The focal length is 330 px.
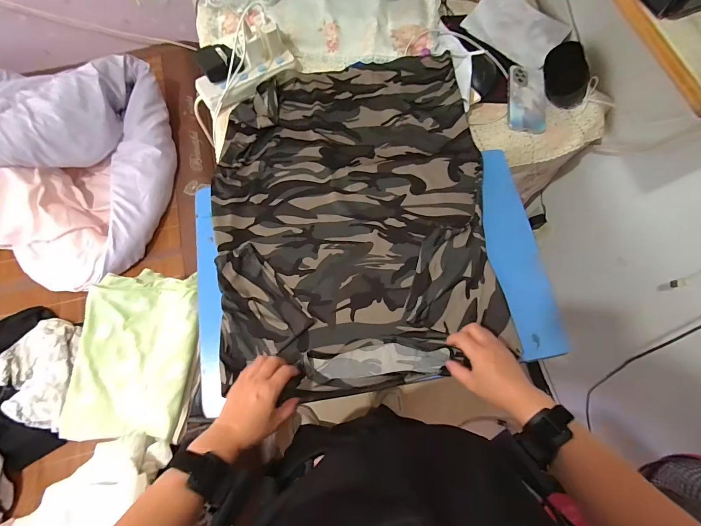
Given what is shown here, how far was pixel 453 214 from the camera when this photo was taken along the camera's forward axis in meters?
0.607

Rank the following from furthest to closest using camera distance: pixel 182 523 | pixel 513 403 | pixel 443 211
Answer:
pixel 443 211, pixel 513 403, pixel 182 523

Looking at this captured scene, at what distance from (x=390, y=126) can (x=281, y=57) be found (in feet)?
0.887

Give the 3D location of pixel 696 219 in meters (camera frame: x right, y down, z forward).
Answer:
(0.642, -0.081, 0.614)

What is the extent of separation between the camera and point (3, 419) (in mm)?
780

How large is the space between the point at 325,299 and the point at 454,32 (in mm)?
693

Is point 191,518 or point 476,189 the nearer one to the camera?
point 191,518

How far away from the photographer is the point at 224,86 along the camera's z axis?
0.668m

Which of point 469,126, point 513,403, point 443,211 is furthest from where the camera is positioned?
point 469,126

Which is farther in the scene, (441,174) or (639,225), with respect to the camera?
(639,225)

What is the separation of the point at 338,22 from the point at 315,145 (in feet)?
1.046

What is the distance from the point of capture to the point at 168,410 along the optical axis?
623 mm

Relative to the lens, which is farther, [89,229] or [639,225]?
[89,229]

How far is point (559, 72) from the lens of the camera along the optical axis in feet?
2.203

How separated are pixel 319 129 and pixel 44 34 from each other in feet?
3.565

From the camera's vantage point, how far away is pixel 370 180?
62.8 centimetres

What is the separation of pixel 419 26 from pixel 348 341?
0.709m

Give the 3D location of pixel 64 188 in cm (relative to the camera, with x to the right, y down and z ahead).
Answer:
(-77.6, -20.2, 89.9)

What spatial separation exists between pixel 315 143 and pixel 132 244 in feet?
1.964

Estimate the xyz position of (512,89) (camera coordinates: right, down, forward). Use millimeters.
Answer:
(352, -376, 719)

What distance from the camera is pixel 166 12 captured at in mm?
1078

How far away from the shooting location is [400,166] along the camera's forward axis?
0.642 m

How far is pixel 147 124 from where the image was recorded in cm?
95.3
